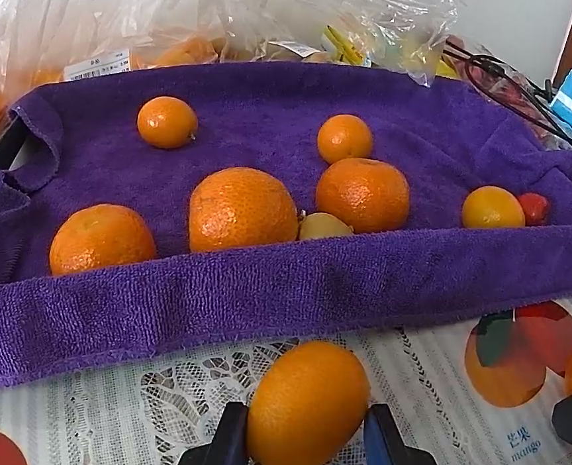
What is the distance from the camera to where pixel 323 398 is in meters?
0.100

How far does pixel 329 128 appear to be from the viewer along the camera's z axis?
22.4cm

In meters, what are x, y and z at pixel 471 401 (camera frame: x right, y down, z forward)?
(0.069, 0.060, 0.129)

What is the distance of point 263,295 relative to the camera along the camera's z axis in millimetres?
126

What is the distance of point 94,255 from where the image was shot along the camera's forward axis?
0.125m

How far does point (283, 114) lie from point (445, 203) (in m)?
0.133

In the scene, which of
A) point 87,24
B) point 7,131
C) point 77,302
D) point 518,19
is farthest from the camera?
point 518,19

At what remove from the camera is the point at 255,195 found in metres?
0.144

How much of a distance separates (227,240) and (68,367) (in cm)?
6.7

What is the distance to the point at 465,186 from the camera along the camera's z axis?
0.772 ft

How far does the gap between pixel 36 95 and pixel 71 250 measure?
7.08 inches

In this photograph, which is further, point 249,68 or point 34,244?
point 249,68

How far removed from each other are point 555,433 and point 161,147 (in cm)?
25.0

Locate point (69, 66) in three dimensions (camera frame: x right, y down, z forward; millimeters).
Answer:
(-165, -135, 265)

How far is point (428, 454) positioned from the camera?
83 mm

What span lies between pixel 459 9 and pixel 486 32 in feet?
1.124

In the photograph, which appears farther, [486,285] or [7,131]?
[7,131]

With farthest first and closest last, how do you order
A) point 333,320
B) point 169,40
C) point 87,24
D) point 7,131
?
point 169,40, point 87,24, point 7,131, point 333,320

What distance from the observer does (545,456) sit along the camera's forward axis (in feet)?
0.365

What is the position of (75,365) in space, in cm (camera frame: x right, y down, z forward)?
(-6.6, 3.8, 11.0)

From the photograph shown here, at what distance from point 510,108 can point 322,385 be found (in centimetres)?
30.5

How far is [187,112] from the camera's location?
23.1 centimetres

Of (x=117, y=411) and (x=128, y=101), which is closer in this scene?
(x=117, y=411)
